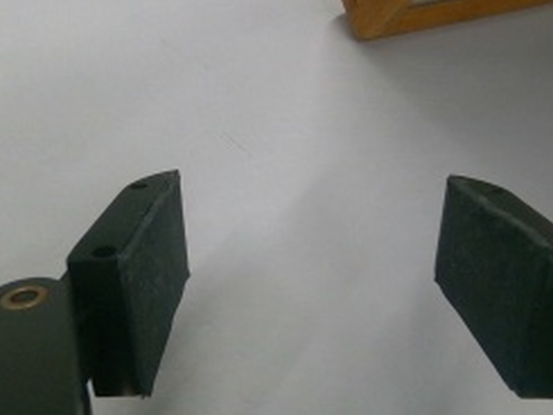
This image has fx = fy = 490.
Question: What's the front-to-back distance from pixel (427, 328) to pixel (125, 53), relative to the camera? Reply in plain English.
Answer: In this image, pixel (125, 53) is behind pixel (427, 328) by roughly 0.030 m.

Question: What's the front-to-back distance from pixel (414, 244) to pixel (479, 19), relative to the camera? Reply in plain English.
Answer: In this image, pixel (479, 19) is behind pixel (414, 244) by roughly 0.058 m.

Question: What's the front-to-back distance from pixel (1, 283) to pixel (231, 100), relative to the camera? Reply in plain English.
Answer: In this image, pixel (231, 100) is behind pixel (1, 283) by roughly 0.041 m.

Question: I'd like the distance from the camera to pixel (84, 143). Reply in plain English.
Answer: From the viewpoint of this photo, pixel (84, 143) is 0.143 m away.

Question: Length of the straight line joining pixel (125, 53) and pixel (414, 244)? Reply in plain English.
Answer: The 3D distance between pixel (125, 53) and pixel (414, 244) comes to 0.111 m.

Question: I want to know how far pixel (1, 283) is from pixel (479, 19). Reply in plain English.
Answer: Pixel (1, 283) and pixel (479, 19) sit about 0.197 m from each other.

